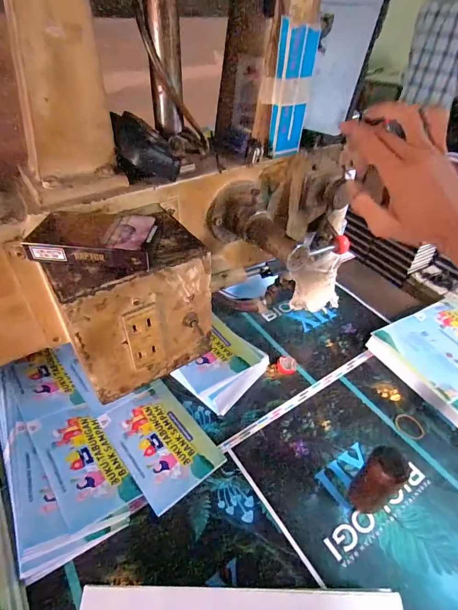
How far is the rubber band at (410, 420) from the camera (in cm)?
51.8
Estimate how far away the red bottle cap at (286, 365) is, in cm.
58.2
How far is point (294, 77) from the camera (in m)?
0.359
